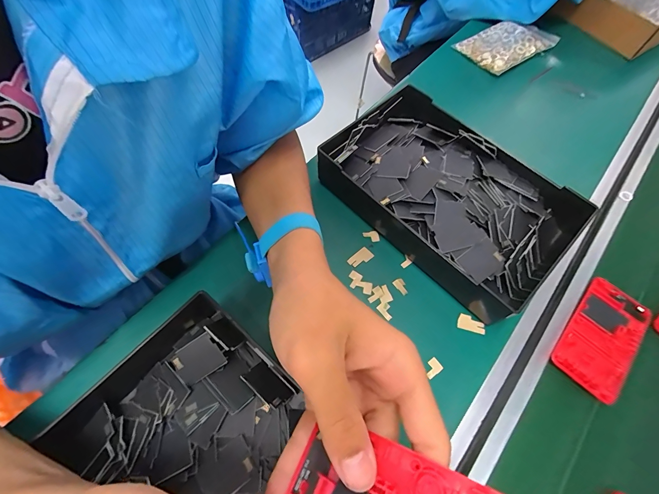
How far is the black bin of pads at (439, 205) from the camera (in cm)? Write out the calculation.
Edges: (350, 124), (545, 276)
Real size: about 27.8 cm
Size in the image = sqrt((545 - 350)^2 + (276 - 124)^2) = 247 px
Focal length: about 320 px
Depth = focal length * real size / size in the image = 320 * 27.8 / 247 = 36.0 cm
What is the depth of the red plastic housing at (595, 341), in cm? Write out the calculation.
Edges: (630, 296), (579, 385)
Real size: about 10.3 cm
Size in the image = sqrt((630 - 579)^2 + (385 - 296)^2) = 103 px
Depth = focal length * real size / size in the image = 320 * 10.3 / 103 = 32.0 cm
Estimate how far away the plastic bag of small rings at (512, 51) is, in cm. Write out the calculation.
Edges: (452, 46), (559, 37)
Real size: about 17.6 cm
Size in the image = sqrt((559 - 452)^2 + (46 - 37)^2) = 107 px
Depth = focal length * real size / size in the image = 320 * 17.6 / 107 = 52.6 cm
